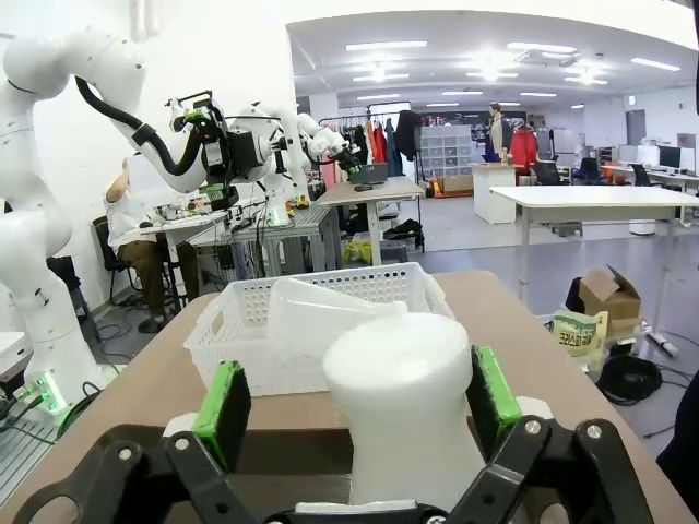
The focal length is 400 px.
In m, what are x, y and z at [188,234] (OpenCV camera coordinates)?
(-1.009, -0.240, 2.311)

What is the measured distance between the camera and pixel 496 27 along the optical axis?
11.975 ft

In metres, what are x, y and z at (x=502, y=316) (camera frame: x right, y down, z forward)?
(0.221, 0.063, 0.543)

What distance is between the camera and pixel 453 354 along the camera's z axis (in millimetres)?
115

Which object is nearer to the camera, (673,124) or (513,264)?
(513,264)

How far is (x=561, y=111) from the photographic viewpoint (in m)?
5.349

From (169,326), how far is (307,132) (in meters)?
1.804

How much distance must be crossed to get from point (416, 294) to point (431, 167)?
6.066m

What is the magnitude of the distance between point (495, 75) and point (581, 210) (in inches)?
190.28

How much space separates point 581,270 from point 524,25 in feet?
9.150

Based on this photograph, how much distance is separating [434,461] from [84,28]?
30.78 inches

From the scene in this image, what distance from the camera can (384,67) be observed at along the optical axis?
5102 millimetres

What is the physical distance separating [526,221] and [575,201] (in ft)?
0.764

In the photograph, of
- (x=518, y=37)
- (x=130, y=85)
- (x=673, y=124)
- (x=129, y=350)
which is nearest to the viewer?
(x=130, y=85)

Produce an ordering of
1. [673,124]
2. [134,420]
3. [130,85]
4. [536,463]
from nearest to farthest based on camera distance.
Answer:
[536,463] → [134,420] → [130,85] → [673,124]

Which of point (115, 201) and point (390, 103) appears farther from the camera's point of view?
point (390, 103)

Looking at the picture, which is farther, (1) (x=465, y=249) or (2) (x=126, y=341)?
(1) (x=465, y=249)

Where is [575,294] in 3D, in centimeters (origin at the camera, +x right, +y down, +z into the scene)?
(123.1, 11.7, 192.9)

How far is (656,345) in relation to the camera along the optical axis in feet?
5.694

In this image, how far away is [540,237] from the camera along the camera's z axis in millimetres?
4140

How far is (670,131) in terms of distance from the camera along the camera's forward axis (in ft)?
15.207

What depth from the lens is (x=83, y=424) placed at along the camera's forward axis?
0.362m

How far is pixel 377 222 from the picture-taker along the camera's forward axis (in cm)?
221.0
